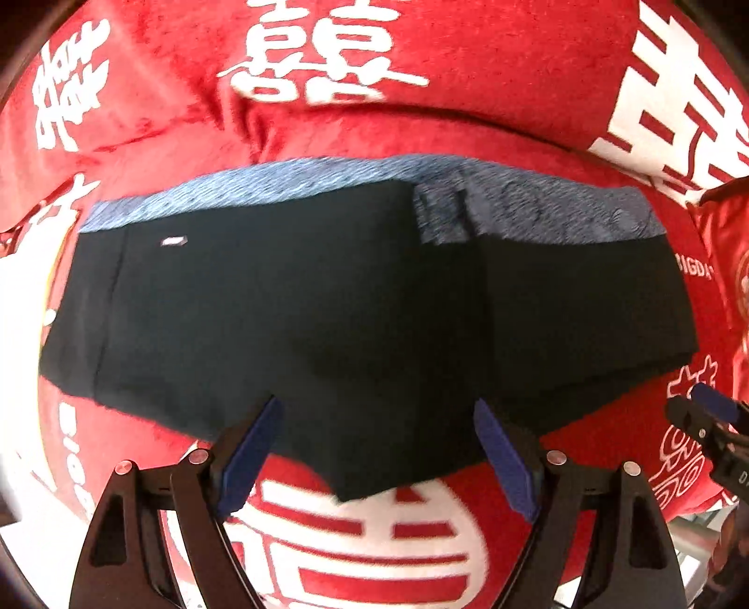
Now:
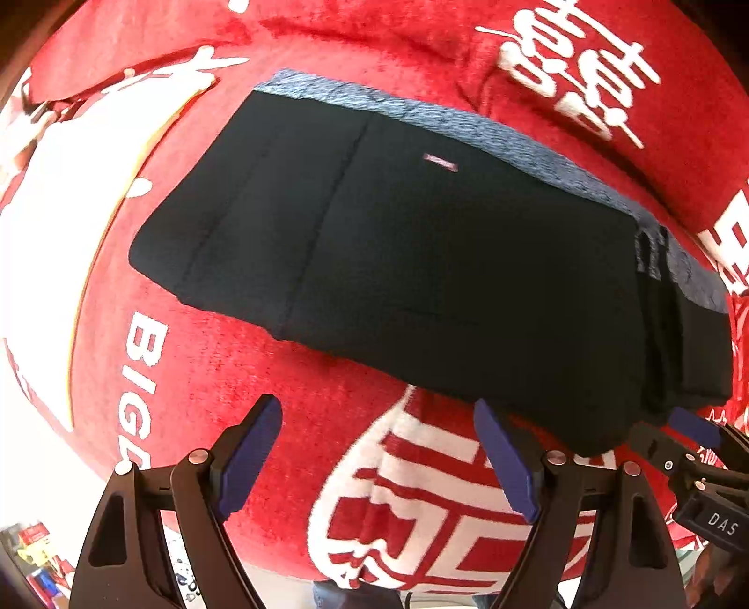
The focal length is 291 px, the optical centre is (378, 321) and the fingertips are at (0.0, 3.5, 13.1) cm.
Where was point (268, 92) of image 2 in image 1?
[84, 231]
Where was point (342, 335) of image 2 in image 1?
[131, 403]
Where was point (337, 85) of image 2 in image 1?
[114, 208]
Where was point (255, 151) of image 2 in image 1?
[81, 281]
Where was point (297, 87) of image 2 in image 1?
[93, 223]
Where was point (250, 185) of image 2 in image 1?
[80, 310]
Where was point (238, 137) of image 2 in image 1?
[75, 272]
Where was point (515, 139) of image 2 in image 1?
[228, 180]
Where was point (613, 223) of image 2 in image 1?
[366, 201]
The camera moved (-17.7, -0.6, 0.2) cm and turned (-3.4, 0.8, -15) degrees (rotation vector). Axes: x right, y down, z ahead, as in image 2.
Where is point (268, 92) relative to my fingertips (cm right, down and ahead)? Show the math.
In image 1: (84, 231)
Lens distortion: too large to triangulate
Depth ≈ 14.5 cm
Right of the camera ≈ -7.7 cm
Down from the camera ≈ -16.1 cm
Offset = (right, down, depth) - fingertips = (-7.7, -16.1, 14.5) - (0.0, 3.5, 13.1) = (-7.7, -19.6, 1.4) cm
Would closing now pinch that exact spot? no
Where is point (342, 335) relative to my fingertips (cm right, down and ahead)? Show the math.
In image 1: (131, 403)
Lens distortion: too large to triangulate
Depth ≈ 14.4 cm
Right of the camera = (x - centre x) · depth / focal length = (342 - 378) · 14.4 / 291 = -1.8 cm
Down from the camera = (y - centre y) · depth / focal length = (335 - 321) · 14.4 / 291 = 0.7 cm
Offset = (right, down, depth) - fingertips = (-1.8, 0.7, 14.4) - (0.0, 3.5, 13.1) = (-1.8, -2.8, 1.3) cm
Would closing now pinch that exact spot? no
